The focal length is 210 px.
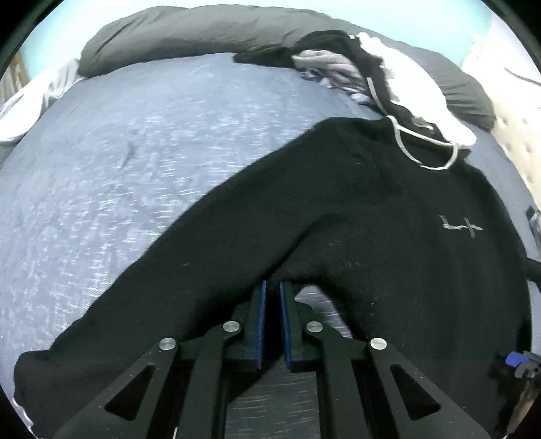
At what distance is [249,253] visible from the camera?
0.126 m

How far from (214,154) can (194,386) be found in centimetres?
19.9

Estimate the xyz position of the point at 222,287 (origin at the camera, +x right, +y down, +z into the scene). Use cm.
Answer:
(-2.8, 3.3, 11.3)

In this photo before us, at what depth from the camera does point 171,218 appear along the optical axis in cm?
15.4

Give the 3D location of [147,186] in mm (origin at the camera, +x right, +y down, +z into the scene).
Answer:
(-116, -40, 168)

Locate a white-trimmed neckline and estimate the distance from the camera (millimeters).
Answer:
(424, 139), 264 millimeters

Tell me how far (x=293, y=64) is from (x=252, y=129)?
321 mm

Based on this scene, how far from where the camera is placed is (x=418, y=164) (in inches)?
9.15

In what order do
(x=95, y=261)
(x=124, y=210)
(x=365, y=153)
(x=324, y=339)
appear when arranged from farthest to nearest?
(x=365, y=153) > (x=124, y=210) > (x=95, y=261) > (x=324, y=339)

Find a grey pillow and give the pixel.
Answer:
(202, 36)

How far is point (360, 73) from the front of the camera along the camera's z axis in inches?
12.06

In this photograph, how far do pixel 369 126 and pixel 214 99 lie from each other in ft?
0.748

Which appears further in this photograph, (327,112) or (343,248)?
(327,112)

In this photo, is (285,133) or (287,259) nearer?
(287,259)

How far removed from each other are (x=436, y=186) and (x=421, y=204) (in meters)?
0.073

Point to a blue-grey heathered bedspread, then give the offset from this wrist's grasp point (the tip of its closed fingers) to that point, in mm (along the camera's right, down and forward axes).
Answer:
(135, 152), offset (-158, -124, 61)

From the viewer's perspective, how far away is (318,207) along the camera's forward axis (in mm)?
156

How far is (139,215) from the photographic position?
0.152 m

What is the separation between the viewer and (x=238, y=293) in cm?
11.2

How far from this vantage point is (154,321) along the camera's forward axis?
0.331ft
